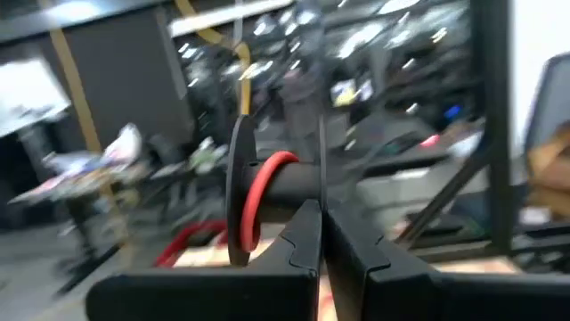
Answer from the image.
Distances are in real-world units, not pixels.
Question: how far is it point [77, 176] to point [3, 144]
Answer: 2.59 m

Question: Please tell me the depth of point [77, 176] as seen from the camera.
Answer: 2.03 m

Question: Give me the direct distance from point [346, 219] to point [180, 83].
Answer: 3.52 m

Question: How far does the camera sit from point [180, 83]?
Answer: 3.25 m

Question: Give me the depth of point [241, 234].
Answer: 0.12 m

